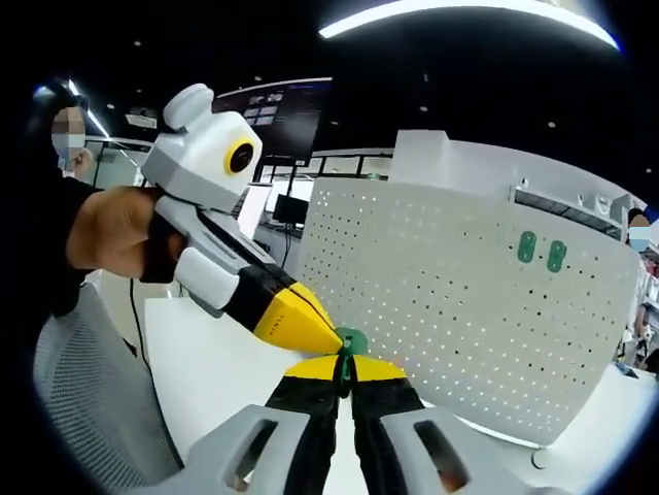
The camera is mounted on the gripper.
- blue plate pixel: not in view
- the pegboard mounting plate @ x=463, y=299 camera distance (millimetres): 288
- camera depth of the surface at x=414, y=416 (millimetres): 50
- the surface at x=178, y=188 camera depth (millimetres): 93
